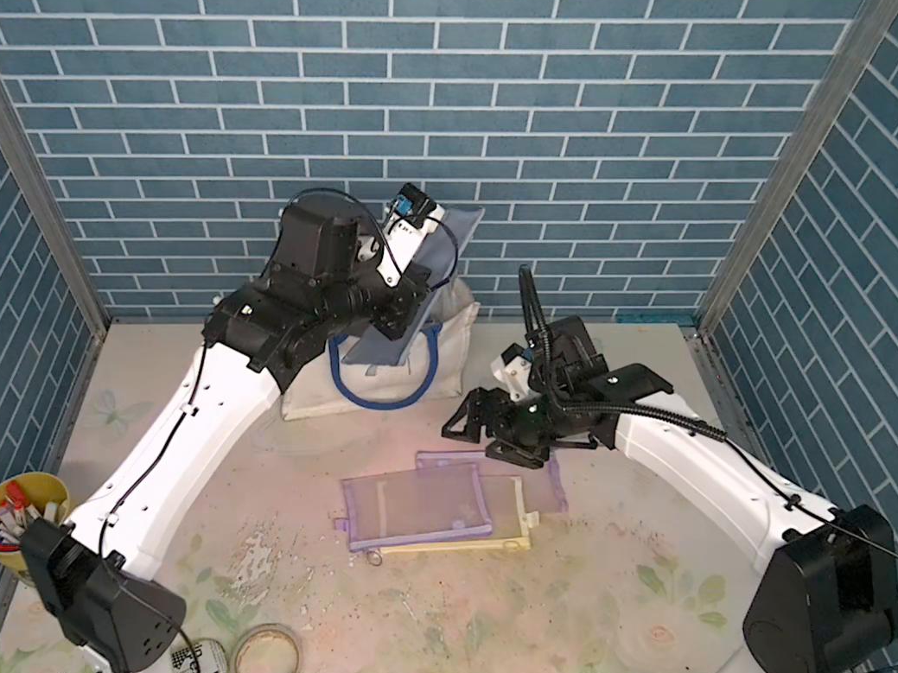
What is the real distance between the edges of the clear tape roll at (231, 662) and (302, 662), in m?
0.093
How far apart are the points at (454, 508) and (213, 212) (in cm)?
63.0
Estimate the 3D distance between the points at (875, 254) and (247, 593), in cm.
97.4
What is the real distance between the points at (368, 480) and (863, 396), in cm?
70.8
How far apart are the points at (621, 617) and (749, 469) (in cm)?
44.2
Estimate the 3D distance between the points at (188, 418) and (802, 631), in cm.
47.2
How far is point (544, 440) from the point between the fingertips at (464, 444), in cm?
13.7
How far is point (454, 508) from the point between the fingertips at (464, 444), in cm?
16.3
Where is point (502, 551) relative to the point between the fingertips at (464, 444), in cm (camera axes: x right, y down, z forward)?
6.7, 16.6, 8.5
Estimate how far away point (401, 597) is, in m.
0.892
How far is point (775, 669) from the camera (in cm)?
49.2
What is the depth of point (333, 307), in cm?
58.2
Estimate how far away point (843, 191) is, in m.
0.906
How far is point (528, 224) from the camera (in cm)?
110.1
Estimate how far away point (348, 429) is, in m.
1.077
